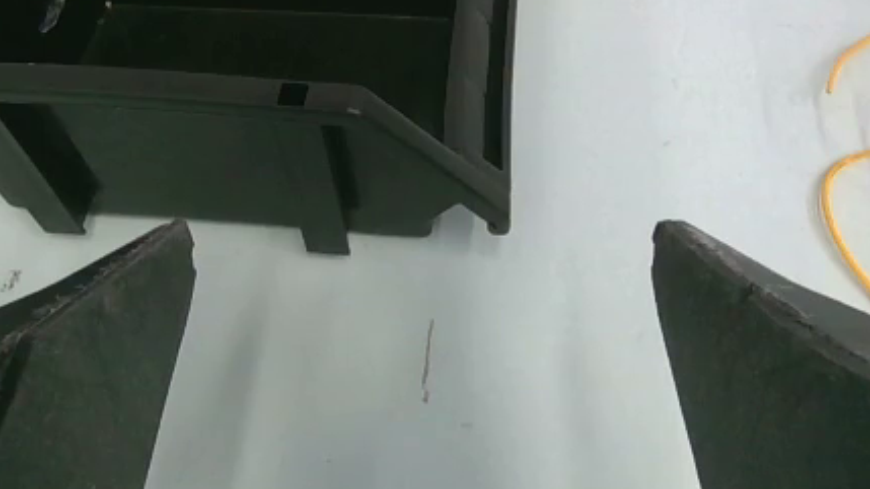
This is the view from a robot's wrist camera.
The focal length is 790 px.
**Question:** is the gripper right of the black bin located at (165, 23)
1. No 2. Yes
**Answer:** 2.

**Question:** Project the fingertip-to-black bin located at (165, 23) vector onto the approach axis: how long is it?
1. 8.8 centimeters 2. 16.5 centimeters 3. 30.9 centimeters 4. 57.9 centimeters
**Answer:** 2.

